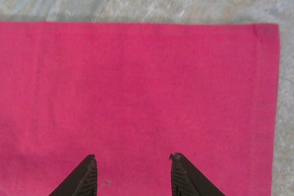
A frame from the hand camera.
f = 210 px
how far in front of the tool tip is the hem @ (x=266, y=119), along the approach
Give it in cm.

approximately 10.6 cm

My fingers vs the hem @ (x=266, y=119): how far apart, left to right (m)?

right by 0.134 m

